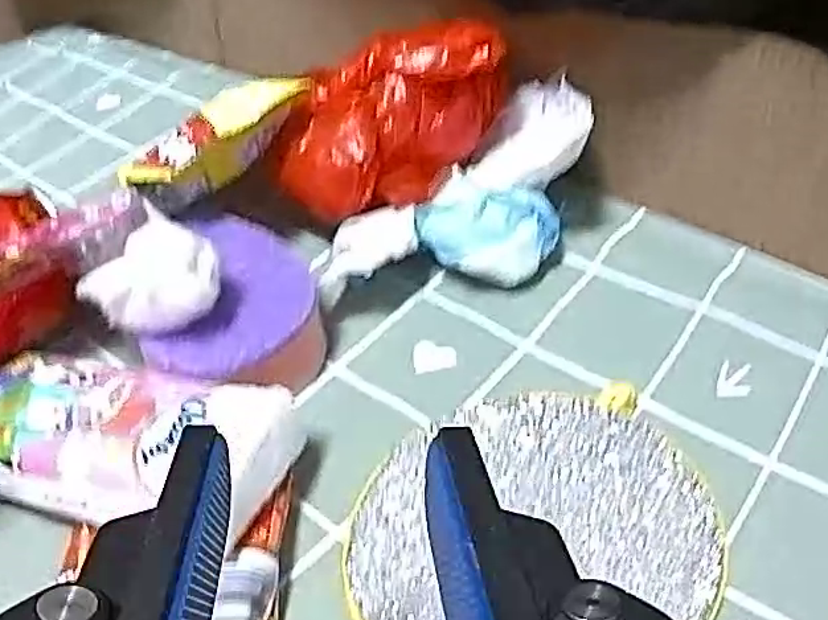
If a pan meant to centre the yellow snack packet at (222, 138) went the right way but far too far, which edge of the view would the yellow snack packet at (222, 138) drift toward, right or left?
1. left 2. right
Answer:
2
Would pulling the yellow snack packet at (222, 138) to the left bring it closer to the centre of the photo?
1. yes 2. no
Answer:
2
